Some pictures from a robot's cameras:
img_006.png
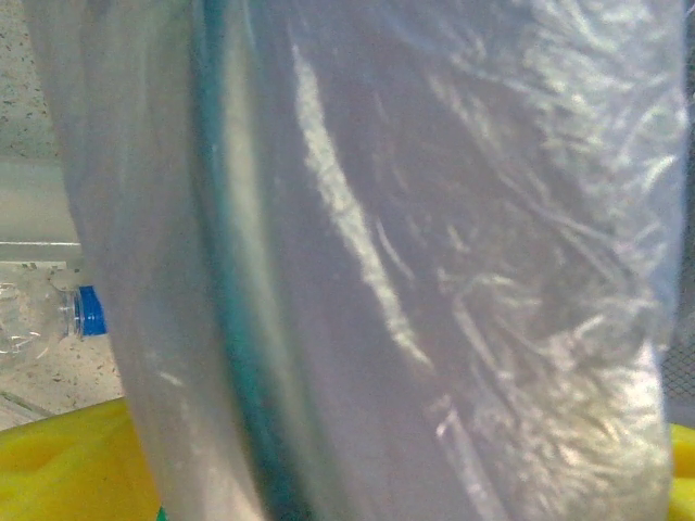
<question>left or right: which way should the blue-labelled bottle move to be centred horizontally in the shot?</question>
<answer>Right</answer>
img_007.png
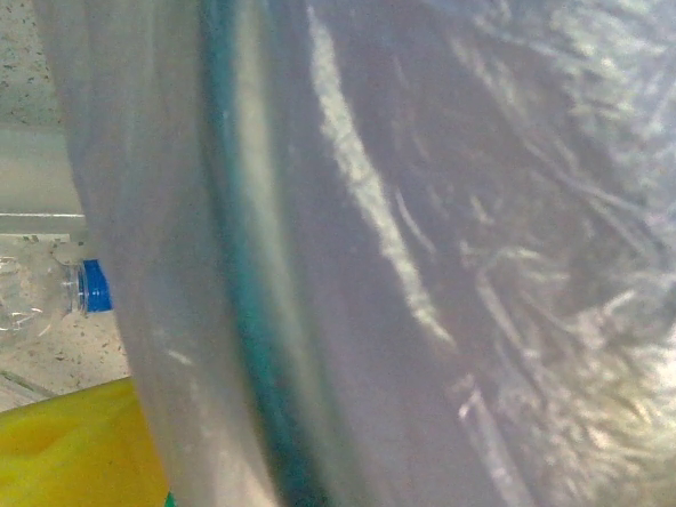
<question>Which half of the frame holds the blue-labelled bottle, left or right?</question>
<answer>Left</answer>
